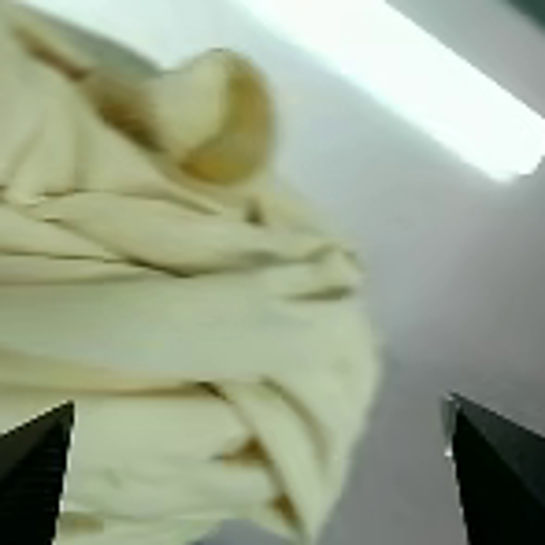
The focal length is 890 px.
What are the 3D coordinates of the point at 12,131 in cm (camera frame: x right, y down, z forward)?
(-8.1, -4.4, 27.8)

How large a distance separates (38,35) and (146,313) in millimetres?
97

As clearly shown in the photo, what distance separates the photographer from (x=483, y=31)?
329 mm

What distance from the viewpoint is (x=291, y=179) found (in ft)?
1.053

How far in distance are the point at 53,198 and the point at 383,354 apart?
0.145 meters

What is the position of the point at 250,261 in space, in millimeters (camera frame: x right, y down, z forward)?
(-8, -4, 320)

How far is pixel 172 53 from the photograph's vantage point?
293 mm

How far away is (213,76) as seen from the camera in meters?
0.292

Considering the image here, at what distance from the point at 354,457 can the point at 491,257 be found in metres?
0.099

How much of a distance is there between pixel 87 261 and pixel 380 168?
0.112 metres

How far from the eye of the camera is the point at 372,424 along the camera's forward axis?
1.201 ft

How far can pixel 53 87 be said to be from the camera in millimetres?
283

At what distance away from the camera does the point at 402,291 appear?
13.80 inches

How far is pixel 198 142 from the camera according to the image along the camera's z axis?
0.300 metres

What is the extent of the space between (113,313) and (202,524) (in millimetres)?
103

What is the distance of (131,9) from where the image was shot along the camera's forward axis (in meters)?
0.285

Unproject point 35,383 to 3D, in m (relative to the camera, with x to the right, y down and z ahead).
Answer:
(-0.083, 0.039, 0.310)

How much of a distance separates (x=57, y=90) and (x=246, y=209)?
7.6cm
